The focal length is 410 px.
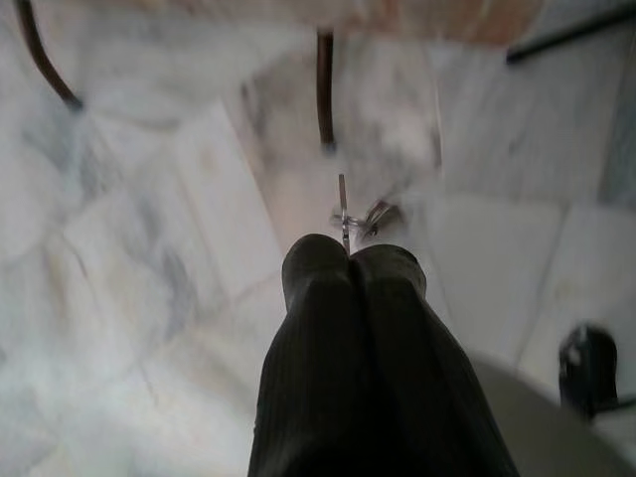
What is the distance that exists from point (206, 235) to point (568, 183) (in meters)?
0.596

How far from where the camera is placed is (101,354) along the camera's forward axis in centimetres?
70.1

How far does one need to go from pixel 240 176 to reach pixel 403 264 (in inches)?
25.18

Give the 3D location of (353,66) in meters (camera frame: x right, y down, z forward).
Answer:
(0.053, -0.292, 0.691)

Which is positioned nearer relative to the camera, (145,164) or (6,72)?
(145,164)

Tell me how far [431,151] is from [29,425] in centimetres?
84.4

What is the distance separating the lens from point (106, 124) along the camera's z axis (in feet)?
2.486

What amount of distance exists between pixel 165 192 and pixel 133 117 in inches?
6.61

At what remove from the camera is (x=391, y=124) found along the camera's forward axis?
67.1 centimetres

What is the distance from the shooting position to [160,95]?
0.750 meters

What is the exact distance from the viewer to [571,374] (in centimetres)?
58.7

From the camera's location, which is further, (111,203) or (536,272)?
(111,203)

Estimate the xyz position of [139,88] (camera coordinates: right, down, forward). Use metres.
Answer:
(-0.349, -0.281, 0.764)

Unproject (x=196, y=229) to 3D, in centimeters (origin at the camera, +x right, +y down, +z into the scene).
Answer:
(-21.8, -1.2, 69.6)

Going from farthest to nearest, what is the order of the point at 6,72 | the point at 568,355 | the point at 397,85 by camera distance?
the point at 6,72 → the point at 397,85 → the point at 568,355

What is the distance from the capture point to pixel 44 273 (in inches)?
28.78

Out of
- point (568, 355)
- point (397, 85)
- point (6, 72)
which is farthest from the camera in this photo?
point (6, 72)

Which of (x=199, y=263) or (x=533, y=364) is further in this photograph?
(x=199, y=263)

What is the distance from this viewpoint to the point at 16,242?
747mm

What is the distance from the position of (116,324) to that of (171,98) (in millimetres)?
419

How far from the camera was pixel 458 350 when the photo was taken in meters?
0.066

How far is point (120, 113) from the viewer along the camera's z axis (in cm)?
75.9

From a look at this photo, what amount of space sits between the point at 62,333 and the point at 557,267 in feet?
2.769
